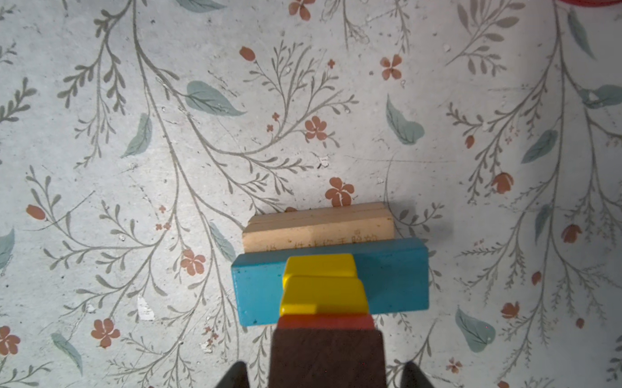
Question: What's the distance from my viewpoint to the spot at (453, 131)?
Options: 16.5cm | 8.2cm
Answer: 16.5cm

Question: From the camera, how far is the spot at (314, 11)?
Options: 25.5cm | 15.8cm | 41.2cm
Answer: 15.8cm

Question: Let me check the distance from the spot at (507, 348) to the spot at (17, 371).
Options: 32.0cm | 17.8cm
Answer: 32.0cm

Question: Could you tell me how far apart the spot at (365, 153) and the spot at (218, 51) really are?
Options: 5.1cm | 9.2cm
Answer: 9.2cm

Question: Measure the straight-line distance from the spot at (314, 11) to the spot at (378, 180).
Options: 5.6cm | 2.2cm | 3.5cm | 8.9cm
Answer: 8.9cm

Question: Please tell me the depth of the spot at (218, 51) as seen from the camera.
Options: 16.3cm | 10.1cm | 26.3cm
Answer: 16.3cm

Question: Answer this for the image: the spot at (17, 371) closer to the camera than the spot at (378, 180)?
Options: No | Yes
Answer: No

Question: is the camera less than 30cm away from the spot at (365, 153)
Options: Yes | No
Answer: Yes

